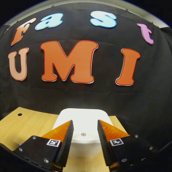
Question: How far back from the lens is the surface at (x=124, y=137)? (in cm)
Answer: about 6.3 cm

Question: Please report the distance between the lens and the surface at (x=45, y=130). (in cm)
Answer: about 41.6 cm

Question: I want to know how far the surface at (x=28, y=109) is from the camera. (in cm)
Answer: about 61.3 cm

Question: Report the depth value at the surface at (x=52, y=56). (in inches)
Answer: about 15.6 in

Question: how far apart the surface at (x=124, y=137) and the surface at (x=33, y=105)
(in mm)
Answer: about 762 mm

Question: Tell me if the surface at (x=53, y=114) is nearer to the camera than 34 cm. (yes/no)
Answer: no

